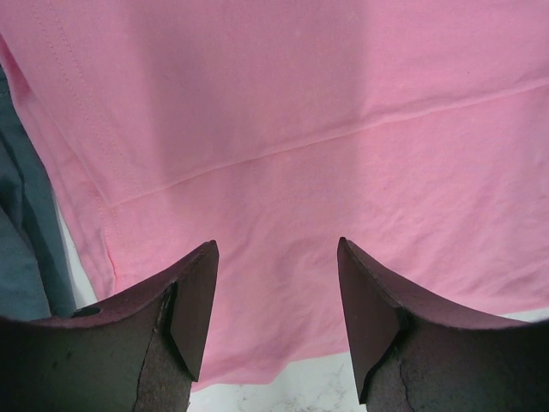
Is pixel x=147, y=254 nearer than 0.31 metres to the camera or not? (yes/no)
Yes.
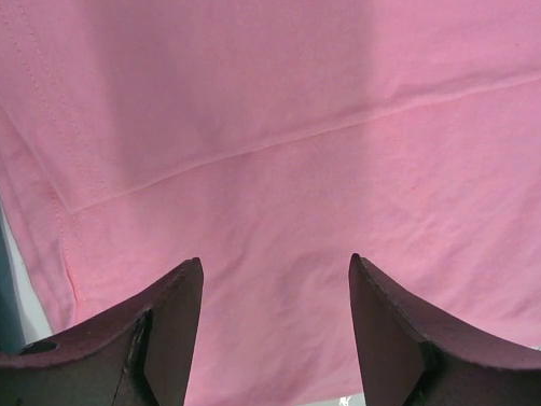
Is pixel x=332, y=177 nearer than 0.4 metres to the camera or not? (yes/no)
Yes.
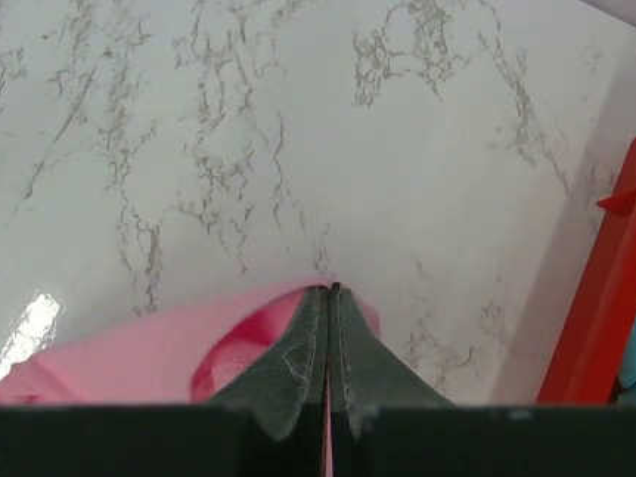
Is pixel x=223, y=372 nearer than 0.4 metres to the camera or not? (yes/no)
Yes.
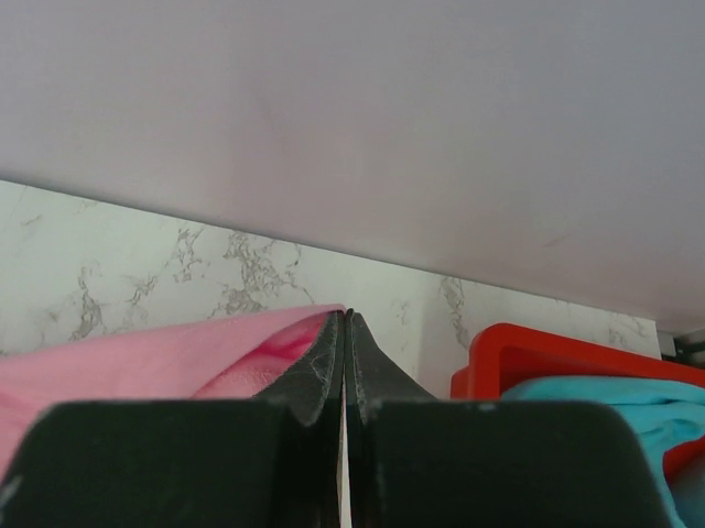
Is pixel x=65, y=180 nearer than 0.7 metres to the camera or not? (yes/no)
Yes.
